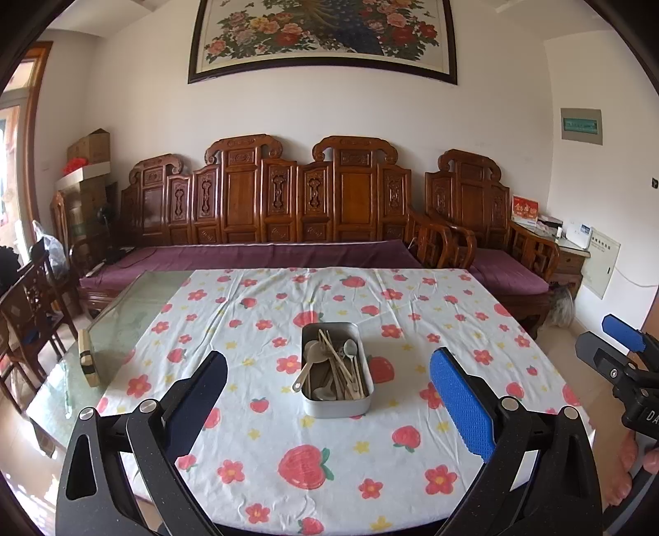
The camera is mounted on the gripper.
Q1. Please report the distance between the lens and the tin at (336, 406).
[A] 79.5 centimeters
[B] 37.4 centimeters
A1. [B]

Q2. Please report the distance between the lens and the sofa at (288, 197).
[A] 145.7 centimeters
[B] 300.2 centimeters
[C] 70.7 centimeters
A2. [A]

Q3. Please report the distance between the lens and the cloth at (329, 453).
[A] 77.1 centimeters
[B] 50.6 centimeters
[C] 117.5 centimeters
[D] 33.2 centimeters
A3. [D]

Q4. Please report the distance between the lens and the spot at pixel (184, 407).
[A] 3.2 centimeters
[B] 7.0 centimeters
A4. [B]

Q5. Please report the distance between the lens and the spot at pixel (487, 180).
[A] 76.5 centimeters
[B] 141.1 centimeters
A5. [B]

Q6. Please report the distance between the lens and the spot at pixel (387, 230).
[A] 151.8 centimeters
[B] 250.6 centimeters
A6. [A]

